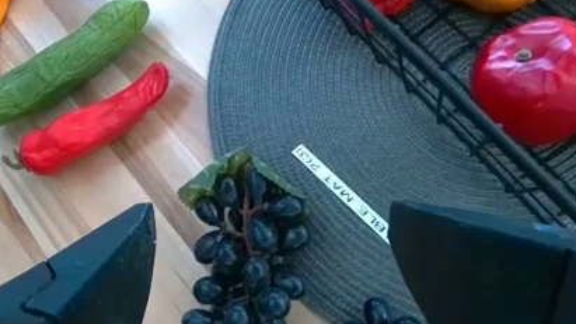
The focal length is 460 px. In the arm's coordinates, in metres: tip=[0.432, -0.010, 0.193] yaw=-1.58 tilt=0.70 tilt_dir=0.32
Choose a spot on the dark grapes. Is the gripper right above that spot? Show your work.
Dark grapes: at (238, 257)
Going straight down, the gripper lands at: (331, 258)
Gap right in the image ≈ -0.051 m
Gap up in the image ≈ 0.001 m
Image right, in the arm's axes = (cos(yaw), sin(yaw)) = (cos(-1.58), sin(-1.58)) = (-0.009, -1.000)
Image up, in the arm's axes = (-sin(yaw), cos(yaw)) = (1.000, -0.009)
Move = gap right · image right + gap up · image up = -0.051 · (-0.009, -1.000) + 0.001 · (1.000, -0.009) = (0.001, 0.051) m
Goal = tip + move = (0.432, -0.010) + (0.001, 0.051) = (0.433, 0.041) m
Distance to move = √(0.001² + 0.051²) = 0.051 m
Lined up (within 0.02 m)? 0.051 ≥ 0.02, so no
